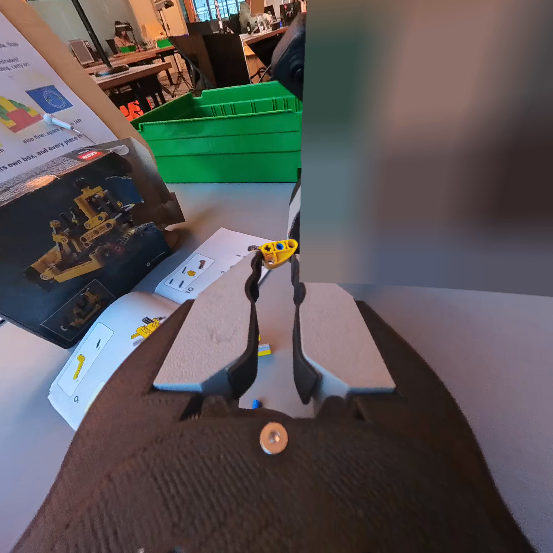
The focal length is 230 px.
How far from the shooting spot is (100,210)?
0.688 ft

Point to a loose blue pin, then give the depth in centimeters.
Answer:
(255, 404), 15.9 centimeters

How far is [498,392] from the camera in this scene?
5.89 inches

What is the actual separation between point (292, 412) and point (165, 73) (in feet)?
22.595

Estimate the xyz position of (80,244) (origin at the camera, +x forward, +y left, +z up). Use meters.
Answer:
(0.203, 0.171, 0.028)

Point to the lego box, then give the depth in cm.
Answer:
(75, 233), 19.7 cm

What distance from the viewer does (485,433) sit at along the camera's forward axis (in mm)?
137

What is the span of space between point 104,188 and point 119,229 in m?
0.039

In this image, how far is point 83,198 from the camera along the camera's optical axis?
196 millimetres

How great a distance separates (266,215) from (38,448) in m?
0.305

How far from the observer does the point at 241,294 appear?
9.7cm

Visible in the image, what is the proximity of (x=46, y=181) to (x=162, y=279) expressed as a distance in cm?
12.5

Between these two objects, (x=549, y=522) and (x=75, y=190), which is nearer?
(x=549, y=522)

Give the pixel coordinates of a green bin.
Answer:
[224, 140]

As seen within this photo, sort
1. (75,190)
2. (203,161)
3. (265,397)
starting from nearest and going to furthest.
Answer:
1. (265,397)
2. (75,190)
3. (203,161)

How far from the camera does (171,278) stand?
0.257 m

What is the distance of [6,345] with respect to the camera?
0.232 meters

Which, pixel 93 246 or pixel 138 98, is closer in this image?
pixel 93 246

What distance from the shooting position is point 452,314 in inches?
7.46

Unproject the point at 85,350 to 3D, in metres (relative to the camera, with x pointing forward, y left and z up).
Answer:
(0.194, 0.160, -0.062)
